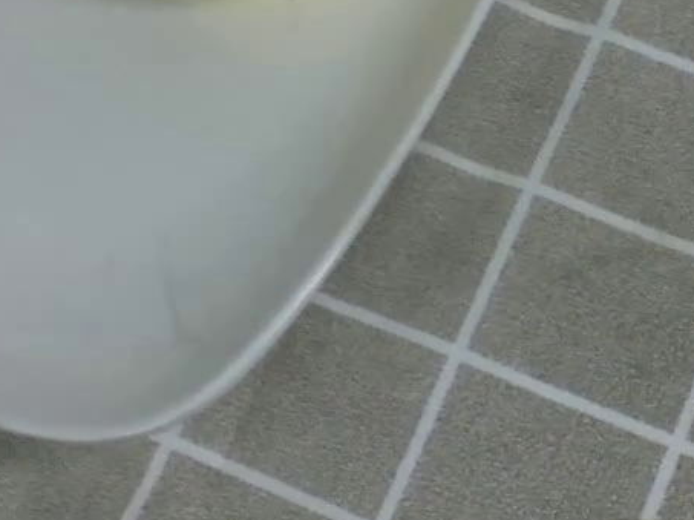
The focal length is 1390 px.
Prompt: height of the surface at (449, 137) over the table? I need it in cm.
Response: 0 cm.

